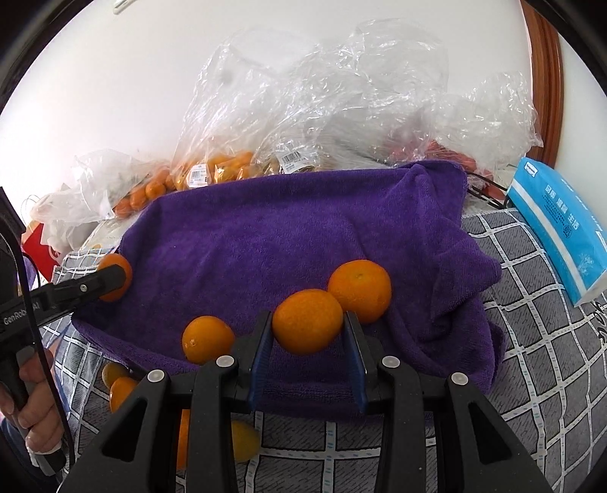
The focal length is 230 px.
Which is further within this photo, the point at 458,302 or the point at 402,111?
the point at 402,111

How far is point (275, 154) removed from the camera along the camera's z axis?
0.261m

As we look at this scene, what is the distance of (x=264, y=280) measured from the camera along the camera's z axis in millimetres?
178

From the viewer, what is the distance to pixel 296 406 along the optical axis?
0.307 feet

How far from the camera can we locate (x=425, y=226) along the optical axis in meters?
0.164

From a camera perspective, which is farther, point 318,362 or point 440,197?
point 440,197

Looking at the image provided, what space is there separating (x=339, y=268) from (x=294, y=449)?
11.1cm

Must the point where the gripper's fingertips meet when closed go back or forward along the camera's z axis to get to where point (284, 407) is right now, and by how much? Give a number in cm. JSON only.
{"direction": "back", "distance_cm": 3.3}

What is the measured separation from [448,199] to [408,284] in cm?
11.4

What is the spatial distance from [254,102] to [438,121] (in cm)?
26.6

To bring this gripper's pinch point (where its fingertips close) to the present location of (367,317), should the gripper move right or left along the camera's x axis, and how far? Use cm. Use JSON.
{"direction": "right", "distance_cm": 3.3}

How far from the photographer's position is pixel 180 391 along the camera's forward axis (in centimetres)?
6.1

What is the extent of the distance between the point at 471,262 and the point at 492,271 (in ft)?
0.049

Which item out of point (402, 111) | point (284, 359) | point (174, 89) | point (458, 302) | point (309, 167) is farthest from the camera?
point (174, 89)

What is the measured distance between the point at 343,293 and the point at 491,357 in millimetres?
89

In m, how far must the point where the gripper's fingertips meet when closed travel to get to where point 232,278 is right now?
0.086

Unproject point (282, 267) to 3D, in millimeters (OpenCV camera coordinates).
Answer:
(-20, 7, 185)

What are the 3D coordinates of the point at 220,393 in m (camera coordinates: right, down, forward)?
(-0.027, 0.042, 0.061)

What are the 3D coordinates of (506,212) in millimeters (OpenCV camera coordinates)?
(210, -48, 177)

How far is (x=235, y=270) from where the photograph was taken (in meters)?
0.191

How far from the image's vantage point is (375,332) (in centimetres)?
13.4

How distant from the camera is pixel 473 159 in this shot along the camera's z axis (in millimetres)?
234

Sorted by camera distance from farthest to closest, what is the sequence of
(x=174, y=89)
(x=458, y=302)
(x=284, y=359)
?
(x=174, y=89) → (x=284, y=359) → (x=458, y=302)

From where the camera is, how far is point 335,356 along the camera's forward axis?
0.127 m

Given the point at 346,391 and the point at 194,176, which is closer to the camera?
the point at 346,391

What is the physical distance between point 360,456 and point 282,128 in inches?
12.54

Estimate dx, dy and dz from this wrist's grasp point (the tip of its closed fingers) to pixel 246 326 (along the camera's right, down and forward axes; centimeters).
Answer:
(-4.3, 1.0, 2.2)
